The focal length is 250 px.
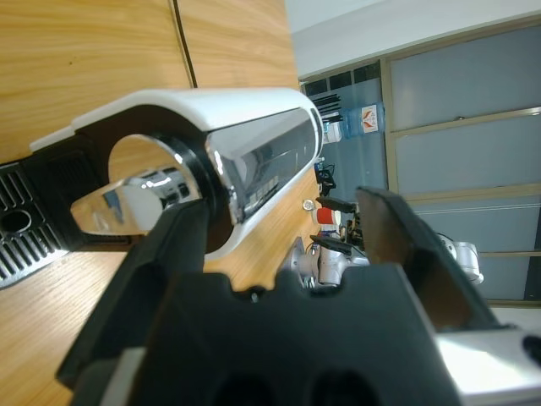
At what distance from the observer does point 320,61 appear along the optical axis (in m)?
2.130

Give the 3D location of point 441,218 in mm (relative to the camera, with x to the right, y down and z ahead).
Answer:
(1672, -6, 2532)

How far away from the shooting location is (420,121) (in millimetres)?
2236

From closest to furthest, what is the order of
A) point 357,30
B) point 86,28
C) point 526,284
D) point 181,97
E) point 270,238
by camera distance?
point 181,97
point 86,28
point 270,238
point 357,30
point 526,284

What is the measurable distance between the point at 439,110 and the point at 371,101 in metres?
0.576

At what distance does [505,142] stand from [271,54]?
7.883 feet

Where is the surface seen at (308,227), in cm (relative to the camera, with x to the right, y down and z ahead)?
(11.7, 2.9, 91.6)

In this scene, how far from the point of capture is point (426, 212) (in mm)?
2557

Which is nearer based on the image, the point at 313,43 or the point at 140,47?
the point at 140,47

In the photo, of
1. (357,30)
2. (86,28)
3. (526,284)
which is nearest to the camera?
(86,28)

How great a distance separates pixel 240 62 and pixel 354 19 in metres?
1.955

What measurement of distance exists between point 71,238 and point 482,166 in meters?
2.883

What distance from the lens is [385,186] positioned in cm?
258.6

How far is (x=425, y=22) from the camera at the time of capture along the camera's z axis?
179.6 centimetres

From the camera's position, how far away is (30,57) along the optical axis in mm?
217

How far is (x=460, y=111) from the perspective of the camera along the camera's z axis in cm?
210.8

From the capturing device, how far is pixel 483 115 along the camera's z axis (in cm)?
206.7

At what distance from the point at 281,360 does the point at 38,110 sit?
0.310 meters

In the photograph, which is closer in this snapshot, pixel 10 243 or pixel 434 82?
pixel 10 243

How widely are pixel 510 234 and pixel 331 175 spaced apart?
1.799 m

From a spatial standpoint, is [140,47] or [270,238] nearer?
[140,47]

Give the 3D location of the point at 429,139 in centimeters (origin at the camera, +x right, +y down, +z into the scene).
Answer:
(139.3, -72.6, 227.0)

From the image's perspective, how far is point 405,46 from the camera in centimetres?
191.2
